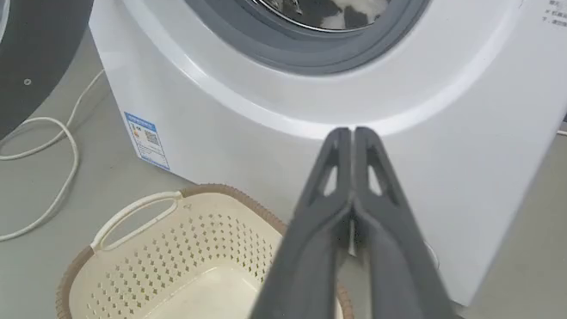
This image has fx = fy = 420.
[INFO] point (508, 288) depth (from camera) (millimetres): 615
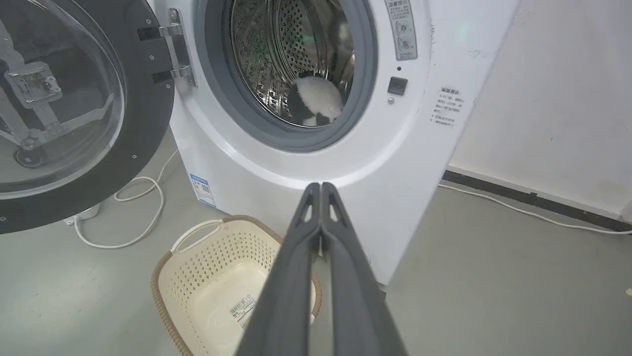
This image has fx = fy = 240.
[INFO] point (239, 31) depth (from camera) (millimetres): 501
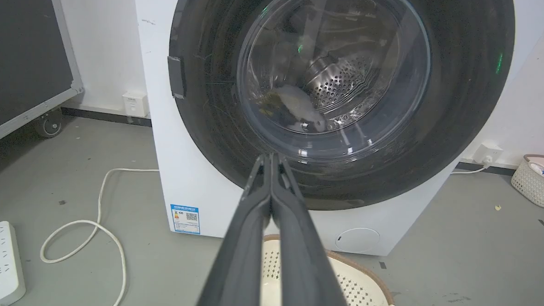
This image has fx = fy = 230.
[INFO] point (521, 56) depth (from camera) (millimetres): 319
